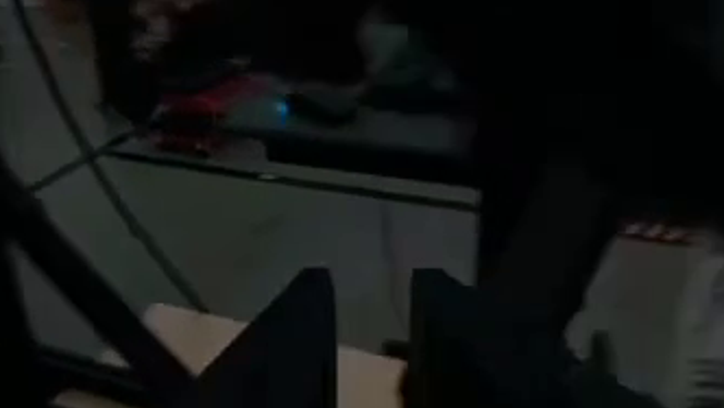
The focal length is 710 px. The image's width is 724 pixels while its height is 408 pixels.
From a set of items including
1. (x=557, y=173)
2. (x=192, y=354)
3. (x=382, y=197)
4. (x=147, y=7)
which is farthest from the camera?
(x=147, y=7)

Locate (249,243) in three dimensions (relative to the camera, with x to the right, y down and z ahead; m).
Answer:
(-0.402, 0.138, 2.478)

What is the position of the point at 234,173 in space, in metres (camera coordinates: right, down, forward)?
(-0.554, -0.131, 3.002)

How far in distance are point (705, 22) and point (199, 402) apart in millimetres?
135

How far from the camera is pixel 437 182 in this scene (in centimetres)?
90.5

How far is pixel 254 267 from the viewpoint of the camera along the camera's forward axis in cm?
232.8

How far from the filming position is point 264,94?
1055mm

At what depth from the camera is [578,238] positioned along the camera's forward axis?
38.2 centimetres

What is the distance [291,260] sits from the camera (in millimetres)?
2367

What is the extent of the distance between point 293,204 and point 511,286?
2.390 m

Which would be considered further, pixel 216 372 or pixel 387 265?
pixel 387 265

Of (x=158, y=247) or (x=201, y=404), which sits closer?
(x=201, y=404)

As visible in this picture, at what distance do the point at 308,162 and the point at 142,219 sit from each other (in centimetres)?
186.9

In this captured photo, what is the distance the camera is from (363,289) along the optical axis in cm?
221.7

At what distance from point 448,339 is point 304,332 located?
1.7 cm

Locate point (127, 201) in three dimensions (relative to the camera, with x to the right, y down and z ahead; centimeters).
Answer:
(-94.9, -0.8, 278.4)

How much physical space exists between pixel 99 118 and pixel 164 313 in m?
3.119

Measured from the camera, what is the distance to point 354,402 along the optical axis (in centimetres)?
56.5

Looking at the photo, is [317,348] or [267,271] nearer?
[317,348]

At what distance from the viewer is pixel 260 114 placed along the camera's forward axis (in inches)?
39.21

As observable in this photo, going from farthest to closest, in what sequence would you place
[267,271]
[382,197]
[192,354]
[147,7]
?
[147,7], [382,197], [267,271], [192,354]

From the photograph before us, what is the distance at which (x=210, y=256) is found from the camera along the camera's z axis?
7.887 feet

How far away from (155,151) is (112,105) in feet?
1.667
